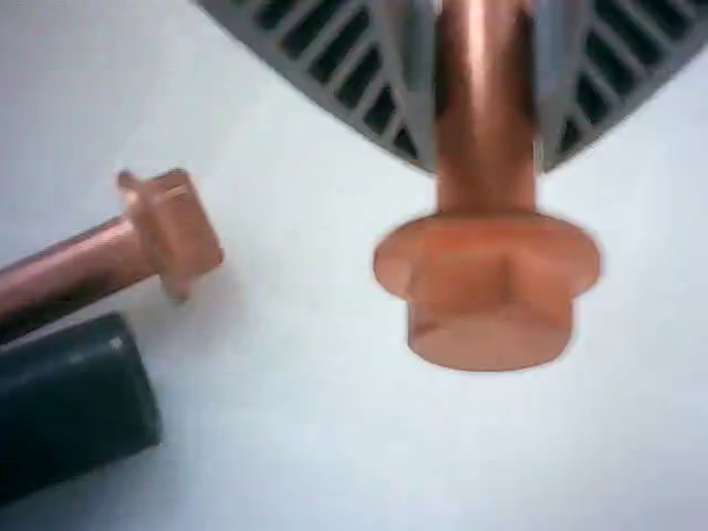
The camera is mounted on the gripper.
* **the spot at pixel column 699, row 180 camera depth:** 14 cm.
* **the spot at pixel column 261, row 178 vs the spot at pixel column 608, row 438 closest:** The spot at pixel column 261, row 178.
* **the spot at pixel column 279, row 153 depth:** 15 cm.
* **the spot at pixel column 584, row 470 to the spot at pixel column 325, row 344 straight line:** 14 cm.
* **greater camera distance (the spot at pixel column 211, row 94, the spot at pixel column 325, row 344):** The spot at pixel column 325, row 344.
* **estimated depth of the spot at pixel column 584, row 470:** 24 cm.
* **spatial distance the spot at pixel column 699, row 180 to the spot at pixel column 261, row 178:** 13 cm.
